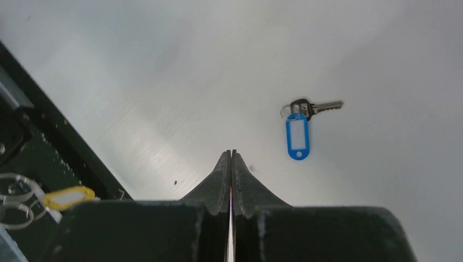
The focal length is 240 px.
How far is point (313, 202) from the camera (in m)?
0.244
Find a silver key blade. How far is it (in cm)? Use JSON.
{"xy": [320, 107], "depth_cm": 24.4}
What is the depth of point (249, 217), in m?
0.040
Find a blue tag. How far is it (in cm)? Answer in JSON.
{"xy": [298, 125], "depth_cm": 24.7}
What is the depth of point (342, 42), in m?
0.242
